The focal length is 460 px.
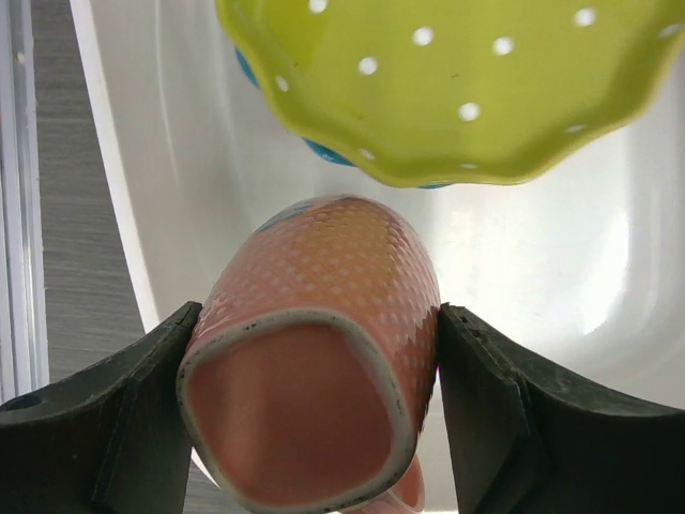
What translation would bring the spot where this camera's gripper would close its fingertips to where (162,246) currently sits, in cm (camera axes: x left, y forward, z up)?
(7.7, 5.7, 2.3)

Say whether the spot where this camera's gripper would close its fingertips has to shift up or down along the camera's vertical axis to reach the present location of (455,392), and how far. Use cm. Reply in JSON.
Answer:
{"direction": "down", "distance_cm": 1.8}

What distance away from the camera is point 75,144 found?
0.891ft

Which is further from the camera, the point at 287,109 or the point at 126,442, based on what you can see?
the point at 287,109

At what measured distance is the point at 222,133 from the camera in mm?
256

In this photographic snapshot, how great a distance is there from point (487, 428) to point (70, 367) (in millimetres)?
288

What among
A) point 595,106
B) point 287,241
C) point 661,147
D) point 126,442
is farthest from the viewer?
point 661,147

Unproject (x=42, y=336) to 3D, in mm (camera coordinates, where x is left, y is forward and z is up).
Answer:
(198, 301, -53)

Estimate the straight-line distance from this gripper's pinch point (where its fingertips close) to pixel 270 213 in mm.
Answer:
126

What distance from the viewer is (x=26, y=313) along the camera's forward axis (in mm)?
309

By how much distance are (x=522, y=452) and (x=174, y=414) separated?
0.245ft

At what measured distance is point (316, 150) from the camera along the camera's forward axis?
20.1 cm

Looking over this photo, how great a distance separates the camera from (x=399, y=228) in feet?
0.534

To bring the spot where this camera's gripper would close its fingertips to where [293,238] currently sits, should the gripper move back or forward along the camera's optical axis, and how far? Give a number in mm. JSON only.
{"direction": "back", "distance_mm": 25}

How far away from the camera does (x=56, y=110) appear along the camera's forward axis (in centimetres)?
27.0

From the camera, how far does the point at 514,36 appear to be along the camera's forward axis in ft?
0.629

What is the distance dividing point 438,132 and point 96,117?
14.0cm

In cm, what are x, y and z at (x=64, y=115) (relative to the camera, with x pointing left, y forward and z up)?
(16.4, 27.0, 8.4)

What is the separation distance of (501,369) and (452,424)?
0.135ft

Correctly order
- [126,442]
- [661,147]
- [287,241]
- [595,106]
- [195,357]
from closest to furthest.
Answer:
[126,442]
[195,357]
[287,241]
[595,106]
[661,147]

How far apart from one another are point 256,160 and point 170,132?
0.049 meters

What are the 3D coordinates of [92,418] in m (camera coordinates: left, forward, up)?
(0.037, 0.068, -0.024)

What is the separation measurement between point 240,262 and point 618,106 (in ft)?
0.523

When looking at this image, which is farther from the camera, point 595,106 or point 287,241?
point 595,106

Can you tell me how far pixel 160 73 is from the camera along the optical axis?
22.1 centimetres

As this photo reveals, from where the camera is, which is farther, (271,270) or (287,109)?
(287,109)

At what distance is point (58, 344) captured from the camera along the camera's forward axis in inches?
11.60
